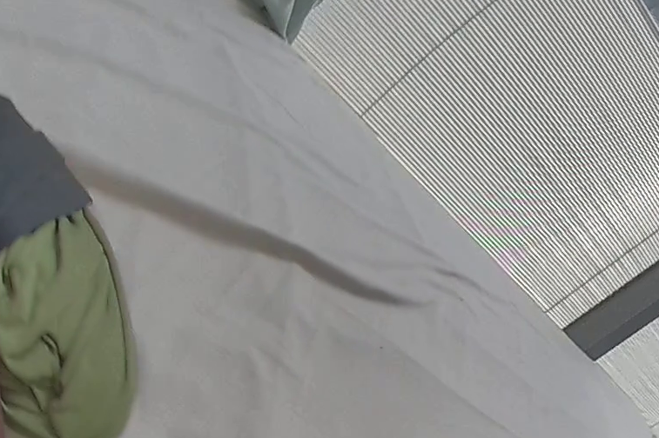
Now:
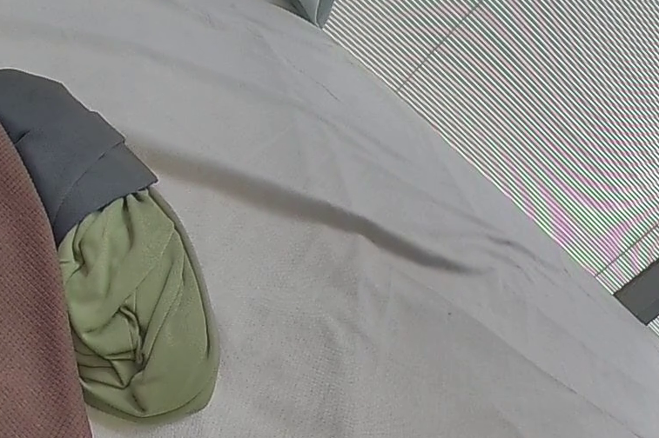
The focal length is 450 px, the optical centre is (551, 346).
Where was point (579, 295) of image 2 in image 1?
[525, 329]
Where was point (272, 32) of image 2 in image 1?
[237, 45]
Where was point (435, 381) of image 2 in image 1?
[358, 418]
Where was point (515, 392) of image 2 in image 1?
[444, 429]
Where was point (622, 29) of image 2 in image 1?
[588, 68]
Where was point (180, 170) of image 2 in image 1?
[119, 191]
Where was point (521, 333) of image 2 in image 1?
[457, 368]
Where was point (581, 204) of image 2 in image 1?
[536, 238]
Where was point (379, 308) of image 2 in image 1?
[307, 340]
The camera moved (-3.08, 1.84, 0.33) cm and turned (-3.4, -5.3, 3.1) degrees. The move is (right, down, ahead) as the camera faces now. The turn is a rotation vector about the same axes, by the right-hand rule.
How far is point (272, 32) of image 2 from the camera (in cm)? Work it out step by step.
In image 1: (237, 45)
Lens distortion: too large to triangulate
Depth by eye ≈ 59.7 cm
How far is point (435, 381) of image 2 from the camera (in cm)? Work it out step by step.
In image 1: (358, 418)
Lens distortion: too large to triangulate
Depth by eye ≈ 42.0 cm
